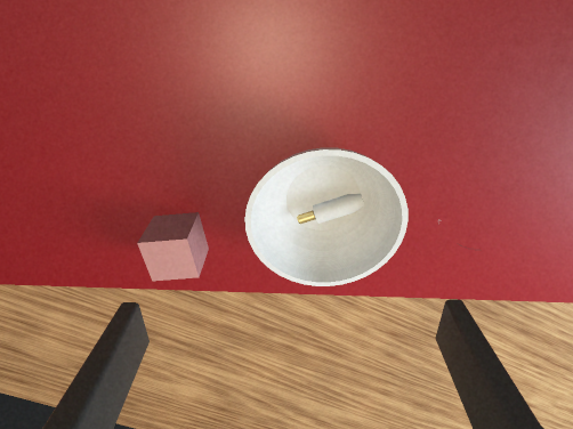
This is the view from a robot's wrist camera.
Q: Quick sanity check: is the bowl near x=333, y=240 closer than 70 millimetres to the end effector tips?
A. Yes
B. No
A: B.
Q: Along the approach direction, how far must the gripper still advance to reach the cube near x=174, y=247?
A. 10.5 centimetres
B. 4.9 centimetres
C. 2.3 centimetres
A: A.
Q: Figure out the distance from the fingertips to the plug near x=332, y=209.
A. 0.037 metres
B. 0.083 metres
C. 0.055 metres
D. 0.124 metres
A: D.
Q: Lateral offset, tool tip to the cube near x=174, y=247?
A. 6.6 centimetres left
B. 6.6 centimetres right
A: A.
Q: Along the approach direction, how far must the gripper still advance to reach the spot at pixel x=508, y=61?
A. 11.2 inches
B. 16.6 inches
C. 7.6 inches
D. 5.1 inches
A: D.
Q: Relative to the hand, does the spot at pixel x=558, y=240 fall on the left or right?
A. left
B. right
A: B.
